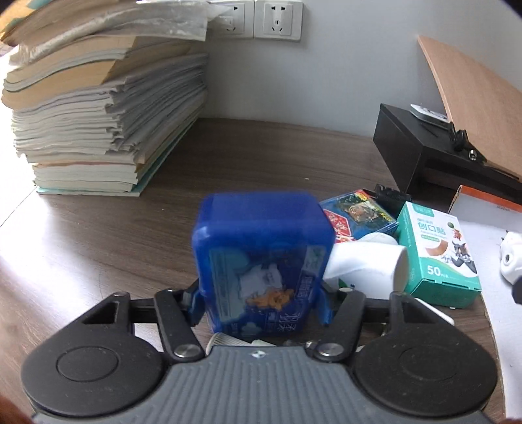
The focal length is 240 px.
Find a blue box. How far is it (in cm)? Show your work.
Pixel: (262, 261)
Edge pixels: (195, 263), (325, 266)
Size in pixels = √((325 - 195)² + (266 - 263)²) = 130 px
Physical size ≈ 5.5 cm
Distance = focal length × physical size / size in pixels = 240 × 5.5 / 130 = 10.2 cm
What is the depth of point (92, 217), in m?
0.23
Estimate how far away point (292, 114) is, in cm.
44.1
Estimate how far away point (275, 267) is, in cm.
10.0
